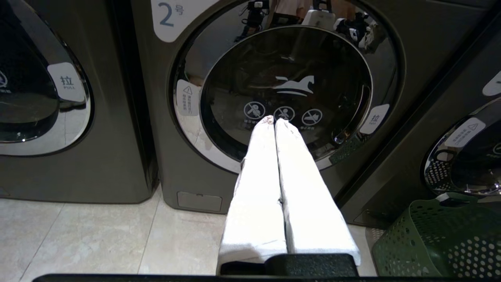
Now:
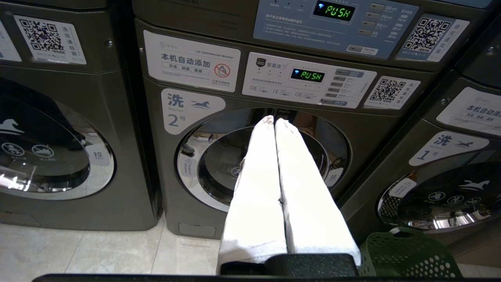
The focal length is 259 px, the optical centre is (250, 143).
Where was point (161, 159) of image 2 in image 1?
[151, 90]
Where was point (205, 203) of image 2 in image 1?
[210, 160]
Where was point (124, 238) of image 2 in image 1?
[112, 212]
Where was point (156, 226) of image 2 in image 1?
[151, 199]
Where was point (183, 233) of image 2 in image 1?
[182, 206]
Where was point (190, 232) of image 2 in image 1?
[190, 205]
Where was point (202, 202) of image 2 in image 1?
[206, 159]
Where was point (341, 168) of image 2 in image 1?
[387, 105]
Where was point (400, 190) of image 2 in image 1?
[461, 137]
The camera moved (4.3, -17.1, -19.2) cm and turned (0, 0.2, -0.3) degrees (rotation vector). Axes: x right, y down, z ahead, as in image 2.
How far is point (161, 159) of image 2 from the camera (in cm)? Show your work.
Same point in image 1: (151, 90)
Lens distortion: small
Corrected for the turn = (151, 90) rotated by (0, -0.2, 0.3) degrees = (150, 89)
Shift in y = 89 - 159 = -70 px
Pixels from centre = 89 - 143 = -54 px
Depth = (focal length * move down - pixels from centre * move ahead) / shift = (259 * (-17.1) - (-54) * (-19.2)) / (-70) = (-4428.9 - 1036.8) / (-70) = -5465.7 / (-70) = 78.1 cm
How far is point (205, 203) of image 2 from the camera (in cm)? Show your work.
Same point in image 1: (210, 160)
Lens distortion: small
Corrected for the turn = (210, 160) rotated by (0, -0.2, 0.3) degrees = (209, 160)
Shift in y = 160 - 203 = -43 px
Pixels from centre = 160 - 143 = 17 px
Depth = (focal length * move down - pixels from centre * move ahead) / shift = (259 * (-17.1) - 17 * (-19.2)) / (-43) = (-4428.9 - (-326.4)) / (-43) = -4102.5 / (-43) = 95.4 cm
